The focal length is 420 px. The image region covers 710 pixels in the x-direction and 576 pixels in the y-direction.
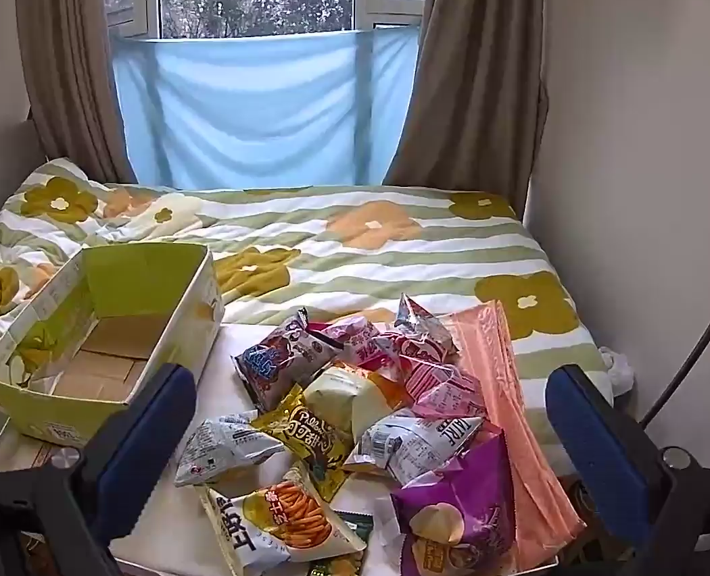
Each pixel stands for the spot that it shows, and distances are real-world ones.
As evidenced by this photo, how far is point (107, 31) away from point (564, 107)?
1702 millimetres

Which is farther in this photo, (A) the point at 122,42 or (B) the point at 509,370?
(A) the point at 122,42

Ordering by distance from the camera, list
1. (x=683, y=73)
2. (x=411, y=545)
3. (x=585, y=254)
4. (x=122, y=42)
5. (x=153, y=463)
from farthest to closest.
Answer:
1. (x=122, y=42)
2. (x=585, y=254)
3. (x=683, y=73)
4. (x=411, y=545)
5. (x=153, y=463)

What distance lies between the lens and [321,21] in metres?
1.34

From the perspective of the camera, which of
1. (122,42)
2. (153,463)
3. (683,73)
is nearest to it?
(153,463)

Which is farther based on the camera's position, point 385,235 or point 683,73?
point 385,235

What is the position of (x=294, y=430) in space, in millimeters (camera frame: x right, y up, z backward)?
(-61, -145, -401)

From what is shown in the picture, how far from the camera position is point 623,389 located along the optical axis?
2.645ft

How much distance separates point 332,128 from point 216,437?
1.44m

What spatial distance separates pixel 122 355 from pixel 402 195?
3.615 feet

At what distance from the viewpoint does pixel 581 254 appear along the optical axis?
3.655 feet

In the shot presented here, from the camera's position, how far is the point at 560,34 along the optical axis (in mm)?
1078

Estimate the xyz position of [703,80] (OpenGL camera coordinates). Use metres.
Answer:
(0.684, 0.388, -0.515)

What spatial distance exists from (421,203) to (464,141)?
1.122ft

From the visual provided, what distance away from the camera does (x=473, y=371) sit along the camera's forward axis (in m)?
0.54

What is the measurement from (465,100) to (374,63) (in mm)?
380

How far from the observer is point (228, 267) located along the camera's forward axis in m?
1.05

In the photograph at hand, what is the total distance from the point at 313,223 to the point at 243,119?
636mm

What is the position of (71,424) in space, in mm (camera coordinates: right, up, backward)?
(-294, -149, -342)

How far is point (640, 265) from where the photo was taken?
0.82 metres

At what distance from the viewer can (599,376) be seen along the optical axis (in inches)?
27.75

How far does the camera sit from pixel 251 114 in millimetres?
1520
